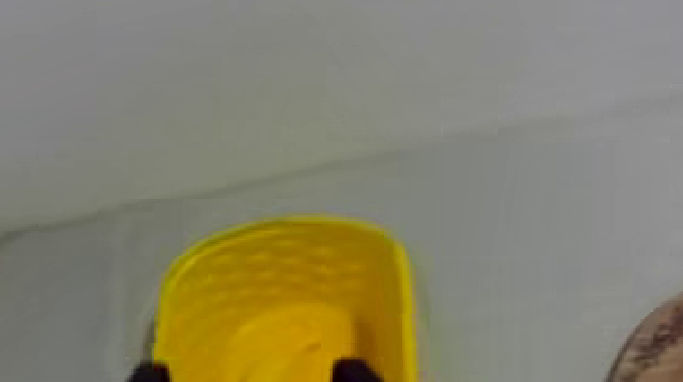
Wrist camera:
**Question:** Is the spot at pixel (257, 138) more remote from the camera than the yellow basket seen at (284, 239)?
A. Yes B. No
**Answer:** A. Yes

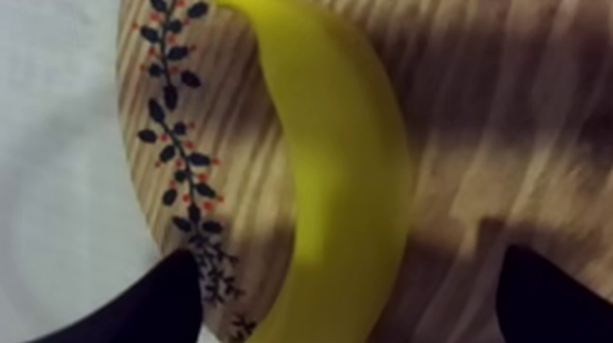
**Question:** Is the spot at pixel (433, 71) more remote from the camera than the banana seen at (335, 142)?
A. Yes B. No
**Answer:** A. Yes

